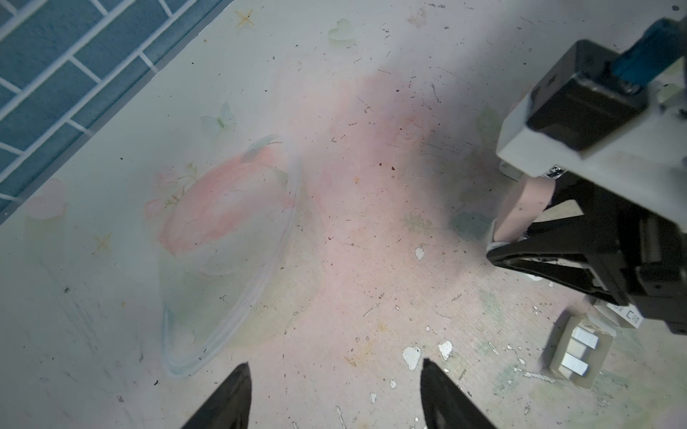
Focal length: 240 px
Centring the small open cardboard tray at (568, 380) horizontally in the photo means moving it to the left.
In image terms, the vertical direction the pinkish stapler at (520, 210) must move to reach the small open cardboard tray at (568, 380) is down.
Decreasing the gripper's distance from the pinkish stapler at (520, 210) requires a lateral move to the right.
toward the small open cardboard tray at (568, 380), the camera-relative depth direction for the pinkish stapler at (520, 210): farther
